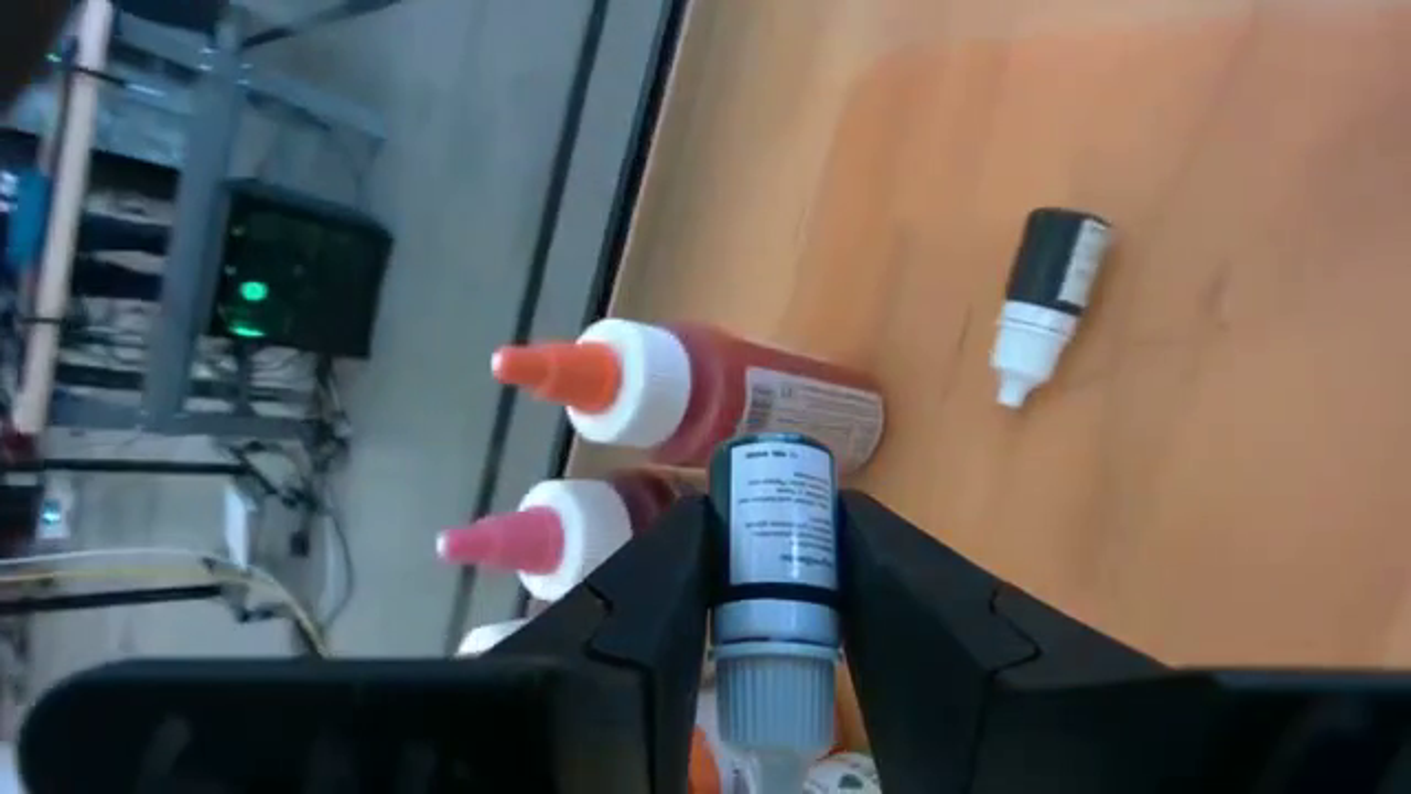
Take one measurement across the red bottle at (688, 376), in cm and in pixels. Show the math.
Real size: about 3.2 cm
Edge pixels: (683, 465), (692, 324)
Size in the image = sqrt((692 - 683)^2 + (465 - 324)^2) = 141 px
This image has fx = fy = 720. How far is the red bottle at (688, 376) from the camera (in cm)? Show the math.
Distance from the camera = focal length * real size / size in the image = 720 * 3.2 / 141 = 16.3 cm
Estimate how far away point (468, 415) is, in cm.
197.0
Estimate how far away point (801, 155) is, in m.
0.24
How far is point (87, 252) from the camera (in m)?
1.97
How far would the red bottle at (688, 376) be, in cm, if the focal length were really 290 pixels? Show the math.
Distance from the camera = focal length * real size / size in the image = 290 * 3.2 / 141 = 6.6 cm
